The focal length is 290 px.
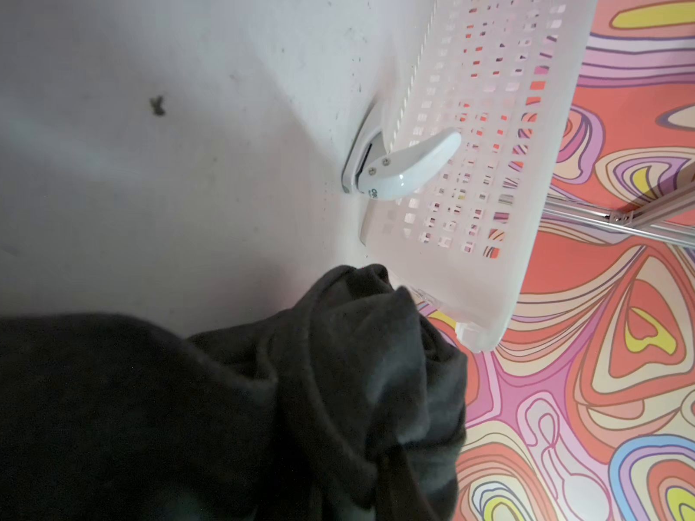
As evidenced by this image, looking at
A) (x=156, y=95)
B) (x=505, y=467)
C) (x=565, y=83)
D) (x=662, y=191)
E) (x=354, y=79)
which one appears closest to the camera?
(x=156, y=95)

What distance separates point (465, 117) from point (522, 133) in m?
0.039

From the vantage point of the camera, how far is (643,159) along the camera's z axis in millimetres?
503

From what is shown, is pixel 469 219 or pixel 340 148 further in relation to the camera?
pixel 469 219

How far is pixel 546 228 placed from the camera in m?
0.731

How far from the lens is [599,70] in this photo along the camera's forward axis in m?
0.387

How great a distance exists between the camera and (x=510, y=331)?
27.95 inches

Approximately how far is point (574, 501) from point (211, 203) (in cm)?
90.1

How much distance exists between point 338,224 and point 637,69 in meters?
0.474

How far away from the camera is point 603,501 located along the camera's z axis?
0.610 metres

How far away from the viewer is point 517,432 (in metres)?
0.669

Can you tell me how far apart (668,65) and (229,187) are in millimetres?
546

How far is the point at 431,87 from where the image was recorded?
0.220 metres

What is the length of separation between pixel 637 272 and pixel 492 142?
75.9 cm

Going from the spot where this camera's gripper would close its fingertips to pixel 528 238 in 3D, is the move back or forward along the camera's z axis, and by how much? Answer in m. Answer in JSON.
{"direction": "forward", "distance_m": 0.064}

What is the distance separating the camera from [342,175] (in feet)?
0.534

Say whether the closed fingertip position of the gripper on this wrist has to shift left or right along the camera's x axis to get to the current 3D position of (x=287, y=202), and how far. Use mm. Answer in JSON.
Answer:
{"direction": "left", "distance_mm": 25}

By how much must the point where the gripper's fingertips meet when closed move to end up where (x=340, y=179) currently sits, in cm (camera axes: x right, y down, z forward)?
(-0.5, -9.2, 6.7)

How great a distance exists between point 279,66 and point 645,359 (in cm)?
90.4

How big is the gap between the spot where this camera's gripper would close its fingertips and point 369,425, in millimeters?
25

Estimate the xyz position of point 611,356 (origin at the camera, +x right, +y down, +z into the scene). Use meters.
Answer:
(0.593, 0.201, 0.649)

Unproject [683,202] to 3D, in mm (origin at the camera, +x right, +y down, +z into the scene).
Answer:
(605, -99, 514)

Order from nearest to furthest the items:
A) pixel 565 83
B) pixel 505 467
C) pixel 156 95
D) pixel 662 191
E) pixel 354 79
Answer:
pixel 156 95
pixel 354 79
pixel 565 83
pixel 662 191
pixel 505 467

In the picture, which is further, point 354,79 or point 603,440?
point 603,440

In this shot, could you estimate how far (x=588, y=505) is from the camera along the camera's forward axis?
2.019 feet

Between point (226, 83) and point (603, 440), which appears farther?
point (603, 440)

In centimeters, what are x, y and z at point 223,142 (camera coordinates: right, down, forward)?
(-3.4, -3.1, 8.0)
